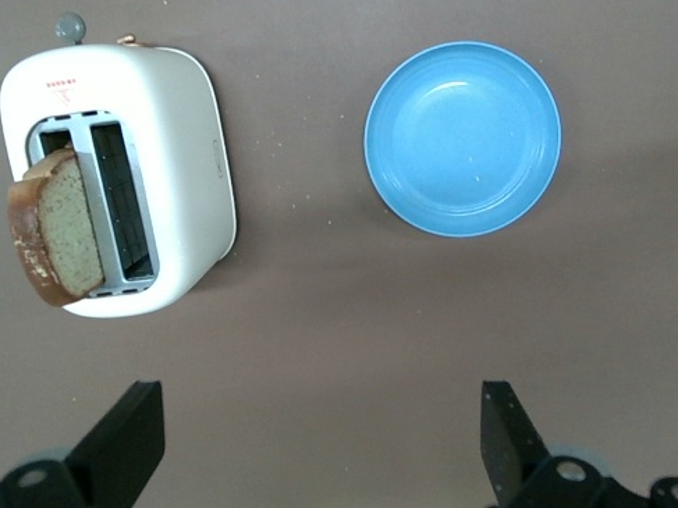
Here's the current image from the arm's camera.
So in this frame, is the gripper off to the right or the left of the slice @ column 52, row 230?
Right.
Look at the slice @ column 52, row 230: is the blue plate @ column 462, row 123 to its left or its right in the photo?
Right.
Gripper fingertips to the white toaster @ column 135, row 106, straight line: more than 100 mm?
Yes.
